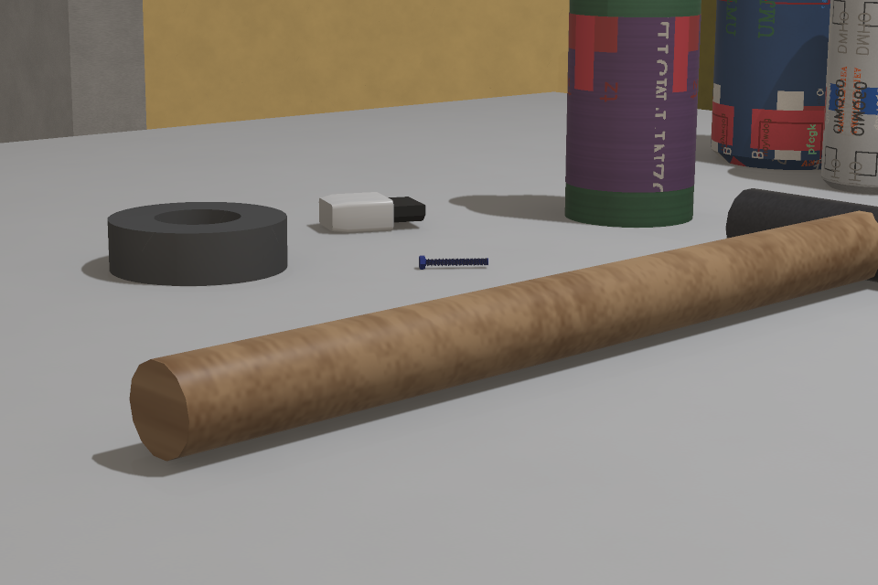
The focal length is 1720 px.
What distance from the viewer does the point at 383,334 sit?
17.66 inches

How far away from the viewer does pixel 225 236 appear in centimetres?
60.5

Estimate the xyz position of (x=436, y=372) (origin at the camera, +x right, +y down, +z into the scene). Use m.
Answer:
(-0.001, 0.021, 0.460)

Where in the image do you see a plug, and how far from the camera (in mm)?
(367, 212), 704 mm

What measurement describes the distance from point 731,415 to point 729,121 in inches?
17.92

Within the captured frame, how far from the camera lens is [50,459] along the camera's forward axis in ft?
1.370

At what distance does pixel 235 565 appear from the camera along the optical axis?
0.351m

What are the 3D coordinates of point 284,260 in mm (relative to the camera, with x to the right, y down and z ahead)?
(-57, -12, 633)

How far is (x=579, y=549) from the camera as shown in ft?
1.184

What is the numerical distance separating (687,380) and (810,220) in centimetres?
15.9

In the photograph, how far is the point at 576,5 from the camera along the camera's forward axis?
717 millimetres

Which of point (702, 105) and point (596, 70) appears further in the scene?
point (702, 105)

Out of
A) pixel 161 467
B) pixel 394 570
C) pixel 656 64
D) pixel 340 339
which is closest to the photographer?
pixel 394 570

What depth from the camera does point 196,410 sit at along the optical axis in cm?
40.5

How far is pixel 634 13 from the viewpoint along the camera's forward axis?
702 mm

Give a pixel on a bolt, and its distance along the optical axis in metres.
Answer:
(451, 261), 0.637 metres

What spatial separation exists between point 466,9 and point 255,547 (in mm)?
3236

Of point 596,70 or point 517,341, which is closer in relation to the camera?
point 517,341

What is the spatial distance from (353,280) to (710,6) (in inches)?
70.12
